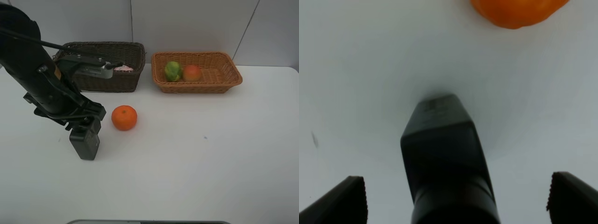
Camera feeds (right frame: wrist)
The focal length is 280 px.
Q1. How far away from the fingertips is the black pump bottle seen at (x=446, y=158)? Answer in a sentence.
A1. From the end effector fingertips to the black pump bottle seen at (x=446, y=158) it is 0.015 meters.

